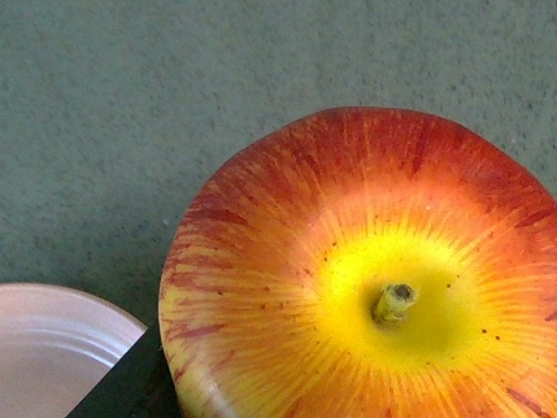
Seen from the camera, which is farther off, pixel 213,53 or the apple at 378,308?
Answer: pixel 213,53
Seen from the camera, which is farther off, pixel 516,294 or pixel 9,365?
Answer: pixel 9,365
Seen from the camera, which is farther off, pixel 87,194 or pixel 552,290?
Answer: pixel 87,194
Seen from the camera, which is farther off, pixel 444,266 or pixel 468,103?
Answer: pixel 468,103
